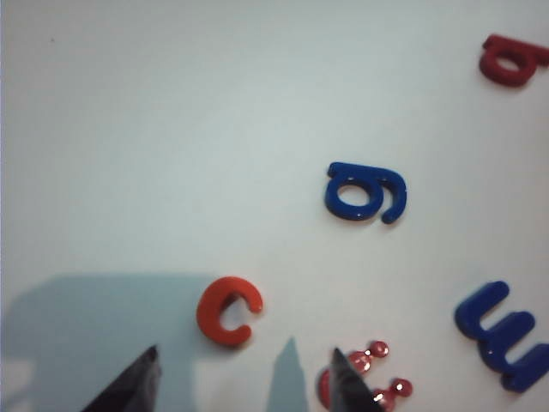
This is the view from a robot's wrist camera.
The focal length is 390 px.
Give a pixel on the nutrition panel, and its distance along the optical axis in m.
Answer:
I'd need a view that shows the nutrition panel, and this one doesn't.
